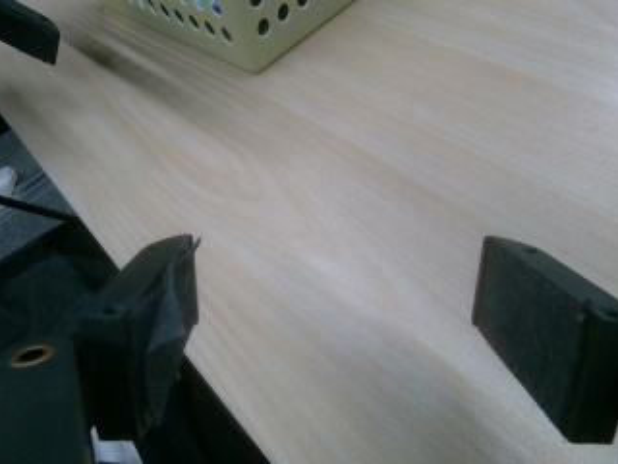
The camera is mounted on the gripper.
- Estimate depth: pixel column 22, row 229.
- 1099 millimetres
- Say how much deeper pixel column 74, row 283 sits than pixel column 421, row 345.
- 165 millimetres
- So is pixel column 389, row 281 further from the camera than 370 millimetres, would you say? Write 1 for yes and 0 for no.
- 0
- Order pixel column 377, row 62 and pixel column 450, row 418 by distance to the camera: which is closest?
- Pixel column 450, row 418
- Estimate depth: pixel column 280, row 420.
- 128 millimetres
